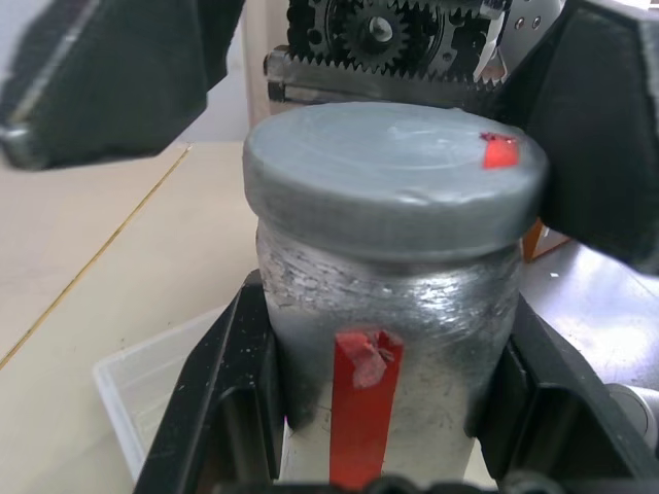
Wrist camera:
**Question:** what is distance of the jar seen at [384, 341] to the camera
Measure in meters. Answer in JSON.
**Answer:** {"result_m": 0.058}

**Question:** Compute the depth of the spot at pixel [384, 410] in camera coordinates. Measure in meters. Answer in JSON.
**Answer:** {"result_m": 0.064}

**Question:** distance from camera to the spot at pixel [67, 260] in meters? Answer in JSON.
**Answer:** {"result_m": 0.381}

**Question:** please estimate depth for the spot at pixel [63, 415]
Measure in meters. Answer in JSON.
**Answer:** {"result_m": 0.241}

